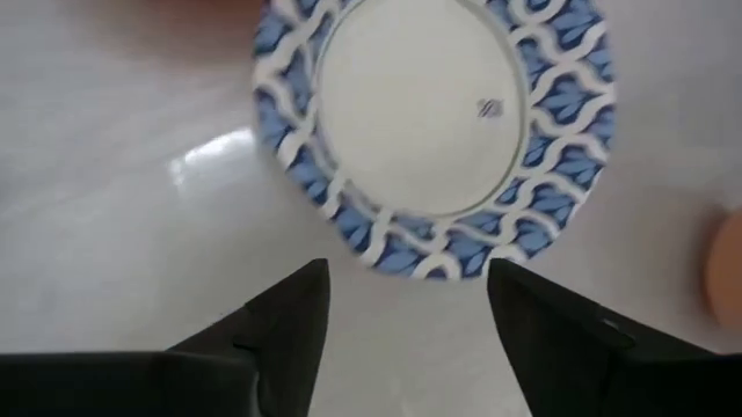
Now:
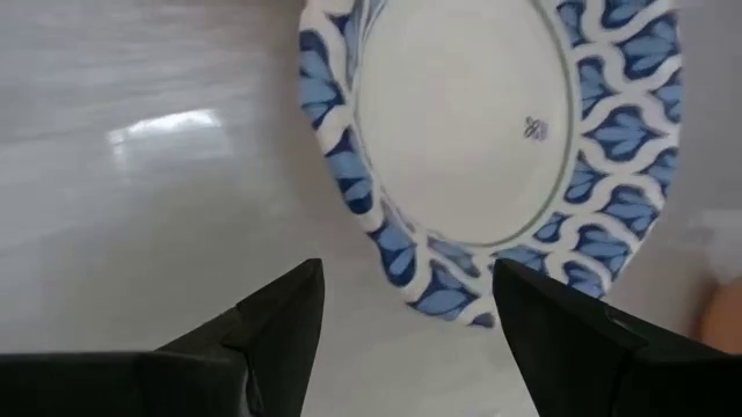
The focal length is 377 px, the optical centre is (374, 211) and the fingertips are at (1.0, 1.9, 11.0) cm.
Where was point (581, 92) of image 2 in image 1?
[526, 68]
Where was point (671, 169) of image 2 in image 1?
[610, 124]
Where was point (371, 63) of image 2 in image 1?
[330, 86]
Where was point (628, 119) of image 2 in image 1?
[568, 86]
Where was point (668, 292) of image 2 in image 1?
[667, 226]
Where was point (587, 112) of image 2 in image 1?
[534, 85]
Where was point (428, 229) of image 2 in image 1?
[395, 209]
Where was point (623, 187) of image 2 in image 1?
[569, 146]
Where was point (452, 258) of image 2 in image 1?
[412, 228]
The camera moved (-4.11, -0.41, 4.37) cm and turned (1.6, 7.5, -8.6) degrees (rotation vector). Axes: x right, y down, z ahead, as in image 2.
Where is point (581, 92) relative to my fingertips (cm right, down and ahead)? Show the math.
Same point in image 1: (526, 68)
Lens distortion: small
Corrected for the turn = (526, 68) rotated by (-1.6, -7.5, 8.6) degrees = (488, 105)
Parallax in x = 488 - 581 = -93 px
Pixels from centre = 488 - 374 = 114 px
Depth = (focal length × move right - pixels from centre × move ahead) / parallax = (377 × (-4.11) - 114 × 4.37) / (-93) = (-1549.47 - 498.18) / (-93) = -2047.65 / (-93) = 22.0 cm
Right of the camera ≈ 12.2 cm
Down from the camera ≈ -7.1 cm
From the fingertips = (right, down, depth) - fingertips = (12.2, -7.1, 22.0) - (1.0, 1.9, 11.0) = (11.2, -9.0, 11.0) cm
If I closed now, would that point be between the fingertips? no
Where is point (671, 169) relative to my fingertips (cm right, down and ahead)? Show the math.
Same point in image 1: (610, 124)
Lens distortion: small
Corrected for the turn = (610, 124) rotated by (-1.6, -7.5, 8.6) degrees = (554, 171)
Parallax in x = 554 - 671 = -117 px
Pixels from centre = 554 - 374 = 180 px
Depth = (focal length × move right - pixels from centre × move ahead) / parallax = (377 × (-4.11) - 180 × 4.37) / (-117) = (-1549.47 - 786.6) / (-117) = -2336.07 / (-117) = 20.0 cm
Right of the camera ≈ 16.0 cm
Down from the camera ≈ -2.3 cm
From the fingertips = (right, down, depth) - fingertips = (16.0, -2.3, 20.0) - (1.0, 1.9, 11.0) = (15.0, -4.2, 9.0) cm
If I closed now, would that point be between the fingertips? no
